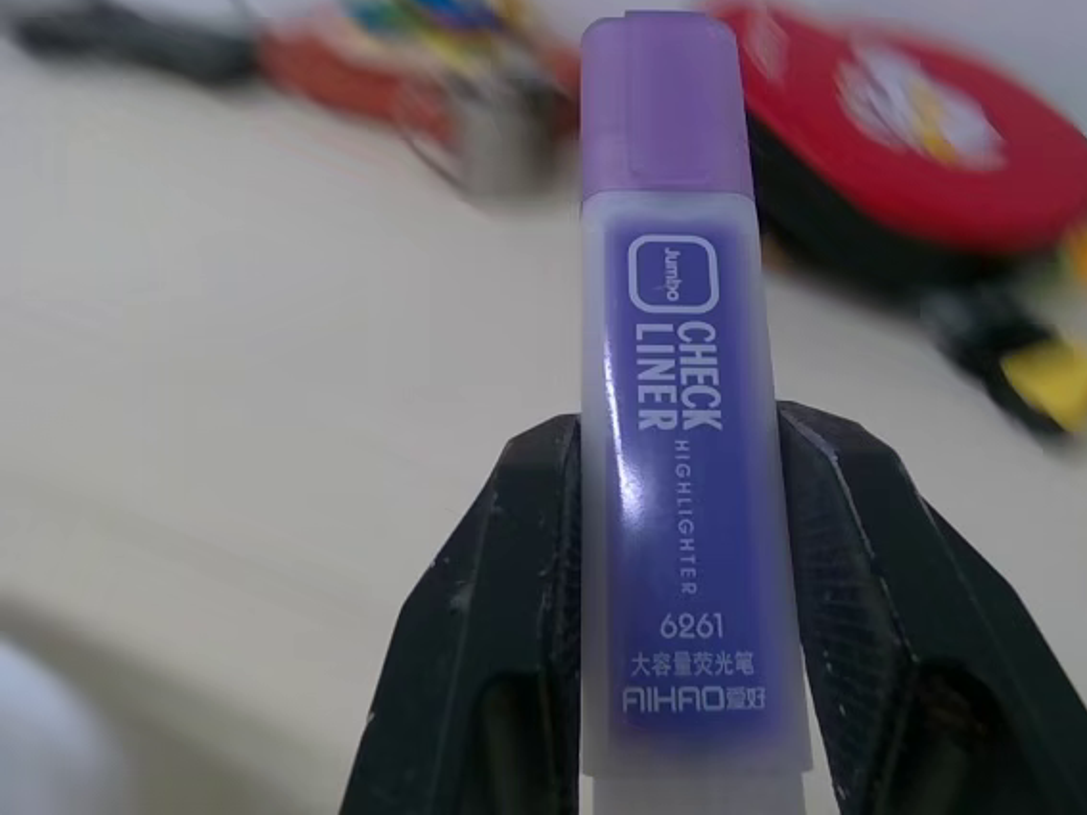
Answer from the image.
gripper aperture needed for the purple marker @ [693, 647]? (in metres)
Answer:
approx. 0.024 metres
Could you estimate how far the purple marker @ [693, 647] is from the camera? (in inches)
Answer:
approx. 3.2 inches
